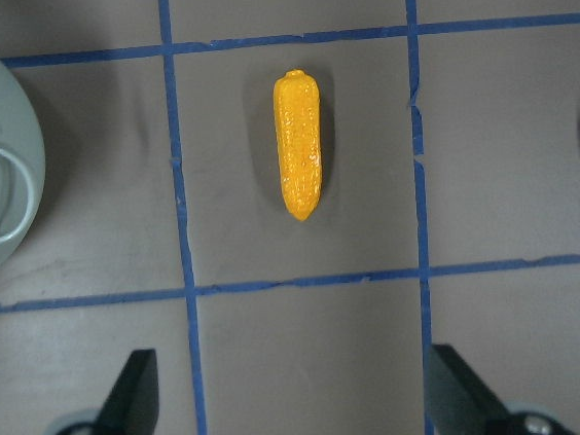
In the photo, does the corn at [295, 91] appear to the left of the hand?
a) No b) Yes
a)

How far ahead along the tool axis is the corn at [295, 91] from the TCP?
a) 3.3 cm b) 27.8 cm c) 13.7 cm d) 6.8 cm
b)

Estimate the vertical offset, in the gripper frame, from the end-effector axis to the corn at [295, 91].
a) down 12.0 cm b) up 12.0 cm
b)

